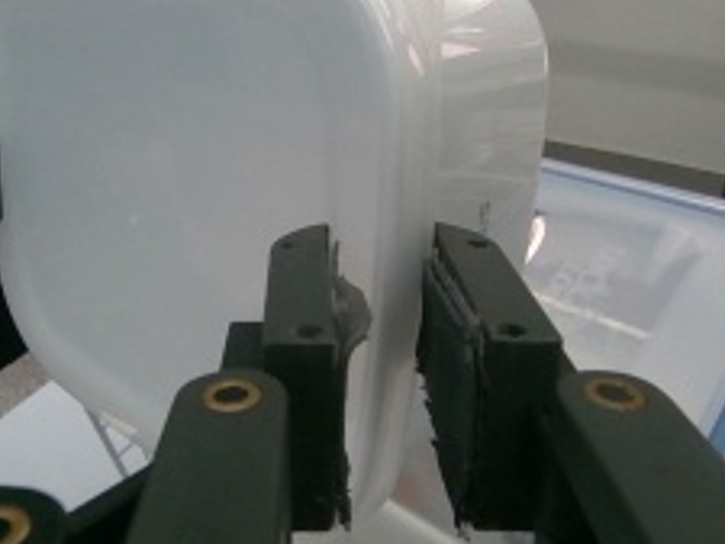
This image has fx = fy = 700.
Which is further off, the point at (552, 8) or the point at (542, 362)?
The point at (552, 8) is deeper.
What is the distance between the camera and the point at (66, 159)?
Maybe 6.6 inches.
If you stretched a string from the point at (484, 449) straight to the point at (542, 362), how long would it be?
About 0.5 inches apart.
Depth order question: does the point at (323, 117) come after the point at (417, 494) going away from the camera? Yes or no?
No.
